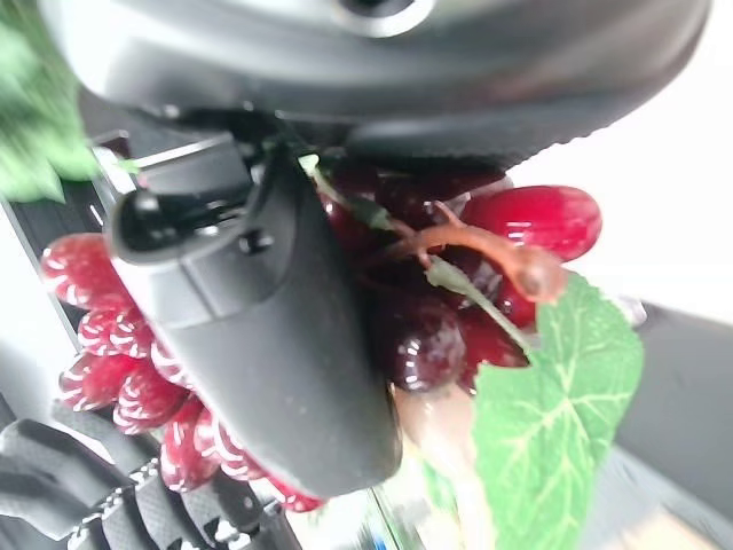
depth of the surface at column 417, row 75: 0.040 m
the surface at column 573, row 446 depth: 0.082 m
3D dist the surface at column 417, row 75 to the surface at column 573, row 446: 0.087 m
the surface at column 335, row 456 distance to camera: 0.078 m
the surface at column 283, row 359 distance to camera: 0.061 m
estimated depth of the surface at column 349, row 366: 0.070 m
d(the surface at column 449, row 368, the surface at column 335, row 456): 0.033 m
